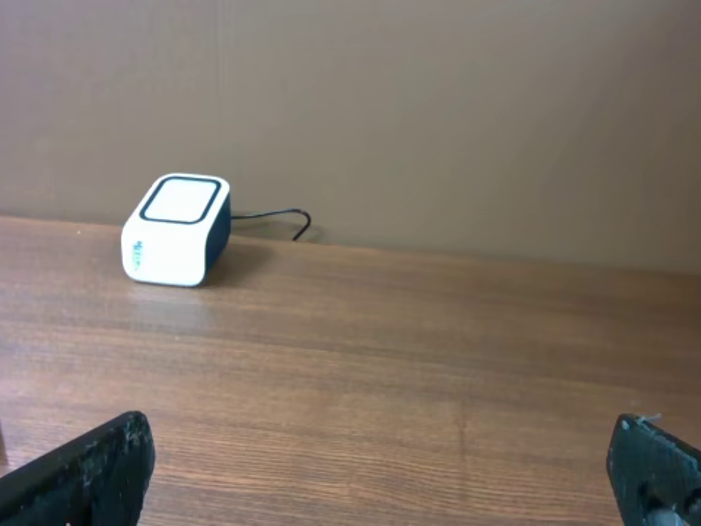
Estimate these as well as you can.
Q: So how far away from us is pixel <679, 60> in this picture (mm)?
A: 519
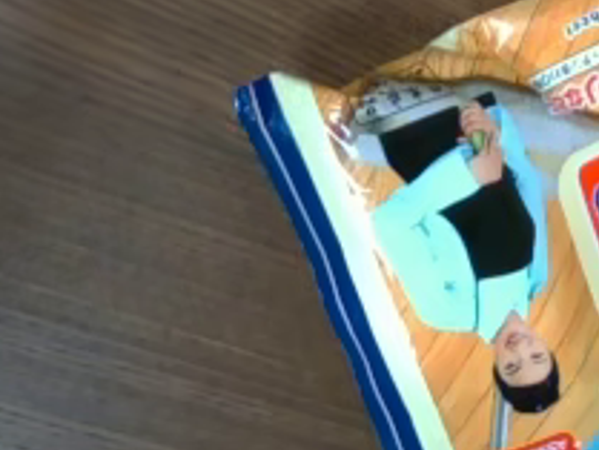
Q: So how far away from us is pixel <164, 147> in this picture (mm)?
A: 269
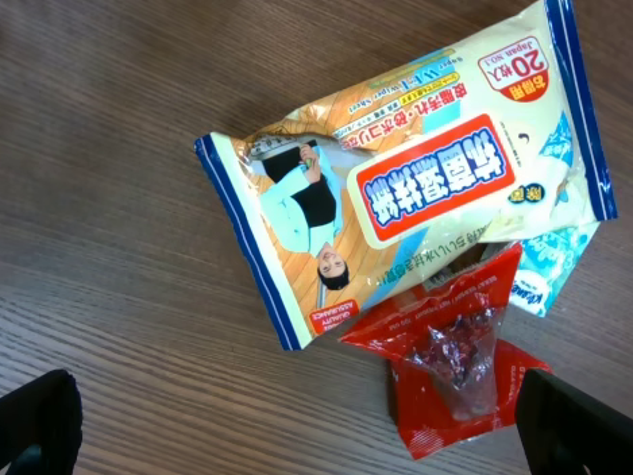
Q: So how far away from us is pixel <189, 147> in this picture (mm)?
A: 253
